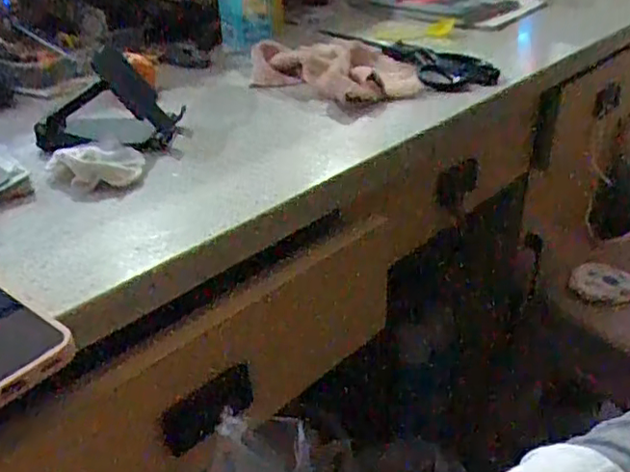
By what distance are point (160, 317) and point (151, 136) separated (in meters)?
0.205

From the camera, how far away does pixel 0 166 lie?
0.525 m

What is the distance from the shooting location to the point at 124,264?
1.347ft

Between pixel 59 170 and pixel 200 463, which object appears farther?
pixel 59 170

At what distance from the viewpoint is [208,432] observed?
17.52 inches

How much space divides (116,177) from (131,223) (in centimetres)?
6.3

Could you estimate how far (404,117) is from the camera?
63.5 cm

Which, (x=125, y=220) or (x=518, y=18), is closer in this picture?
(x=125, y=220)

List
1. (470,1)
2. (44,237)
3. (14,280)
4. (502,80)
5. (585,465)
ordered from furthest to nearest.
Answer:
(470,1)
(502,80)
(44,237)
(14,280)
(585,465)

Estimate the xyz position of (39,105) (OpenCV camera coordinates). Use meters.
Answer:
(-0.307, -0.145, 0.685)

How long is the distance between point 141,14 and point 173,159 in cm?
31.2

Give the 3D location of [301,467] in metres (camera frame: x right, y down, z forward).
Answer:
(-0.011, 0.183, 0.488)

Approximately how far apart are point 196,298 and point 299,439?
147 mm

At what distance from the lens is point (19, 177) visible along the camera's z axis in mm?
507

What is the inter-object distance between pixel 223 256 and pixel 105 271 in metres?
0.084

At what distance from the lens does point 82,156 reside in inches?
19.80

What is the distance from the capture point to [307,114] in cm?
64.1

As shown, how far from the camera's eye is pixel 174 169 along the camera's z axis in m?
0.534

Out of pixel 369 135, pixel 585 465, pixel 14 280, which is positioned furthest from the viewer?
pixel 369 135

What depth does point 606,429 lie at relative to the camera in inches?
12.70

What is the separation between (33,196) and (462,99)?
1.392 ft

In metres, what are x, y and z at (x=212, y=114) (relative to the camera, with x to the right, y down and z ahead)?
(-0.106, -0.126, 0.637)

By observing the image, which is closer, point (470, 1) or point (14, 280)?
point (14, 280)
